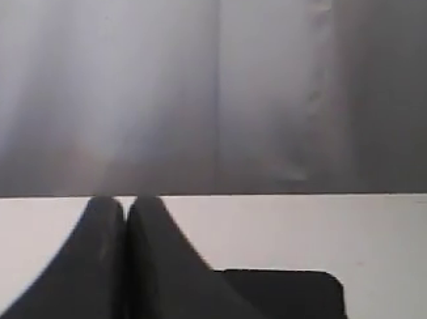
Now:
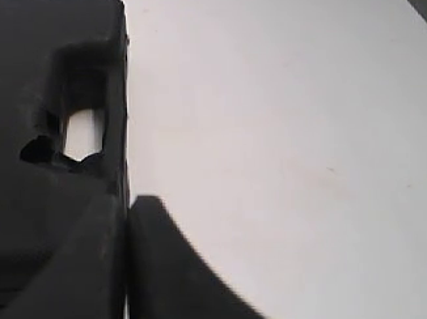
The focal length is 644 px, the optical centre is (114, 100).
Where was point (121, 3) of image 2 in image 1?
[340, 285]
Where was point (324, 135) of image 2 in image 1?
out of view
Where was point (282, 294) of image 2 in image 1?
out of view
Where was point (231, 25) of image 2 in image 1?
out of view
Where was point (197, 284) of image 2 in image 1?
on the gripper
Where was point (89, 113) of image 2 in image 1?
out of view
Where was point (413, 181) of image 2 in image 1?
out of view
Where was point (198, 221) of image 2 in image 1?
out of view
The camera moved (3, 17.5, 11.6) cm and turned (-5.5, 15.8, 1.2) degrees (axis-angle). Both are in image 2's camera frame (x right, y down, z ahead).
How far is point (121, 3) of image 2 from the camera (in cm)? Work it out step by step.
Match in image 1: (340, 285)
Lens distortion: small
Without the rotation = (340, 285) rotated by (5.5, -15.8, -1.2) degrees = (154, 209)
Parallax in y = 209 − 3 = 206 px
Pixels from centre = 209 − 100 = 109 px
Depth = (focal length × move down − pixels from centre × move ahead) / parallax = (644 × 17.5 − 109 × 11.6) / 206 = (11270 − 1264.4) / 206 = 10005.6 / 206 = 48.6 cm
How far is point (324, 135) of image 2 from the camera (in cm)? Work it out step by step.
Match in image 1: out of view, so can't triangulate
Estimated depth ≈ 42.6 cm
